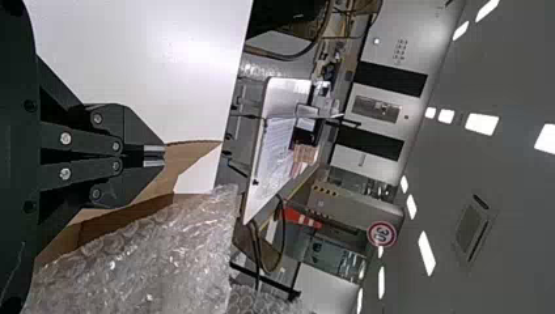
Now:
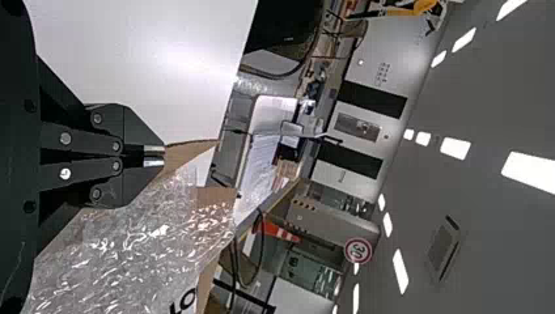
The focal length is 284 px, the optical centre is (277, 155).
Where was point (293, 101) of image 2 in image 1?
[307, 83]
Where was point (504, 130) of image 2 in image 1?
[537, 101]
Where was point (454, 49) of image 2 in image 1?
[478, 18]
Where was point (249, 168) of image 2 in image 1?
[265, 153]
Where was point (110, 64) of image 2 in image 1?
[97, 39]
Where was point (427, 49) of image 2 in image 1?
[448, 20]
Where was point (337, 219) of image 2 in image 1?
[358, 203]
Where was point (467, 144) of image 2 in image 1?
[495, 119]
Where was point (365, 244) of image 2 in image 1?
[389, 227]
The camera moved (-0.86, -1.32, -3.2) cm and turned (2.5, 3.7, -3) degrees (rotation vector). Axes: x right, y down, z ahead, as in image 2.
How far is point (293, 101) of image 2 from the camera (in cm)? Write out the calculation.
Same point in image 1: (307, 83)
Lens distortion: small
With the camera's turn undone = (307, 83) rotated by (-2.5, -3.7, 3) degrees = (292, 98)
Parallax in y = 98 - 101 = -3 px, too small to triangulate
Depth by eye ≈ 147.1 cm
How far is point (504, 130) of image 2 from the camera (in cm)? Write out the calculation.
Same point in image 1: (537, 101)
Lens distortion: small
With the camera's turn undone = (537, 101) rotated by (-2.5, -3.7, 3) degrees = (506, 129)
Parallax in x = 506 - 504 = 2 px, too small to triangulate
Depth by eye ≈ 341.4 cm
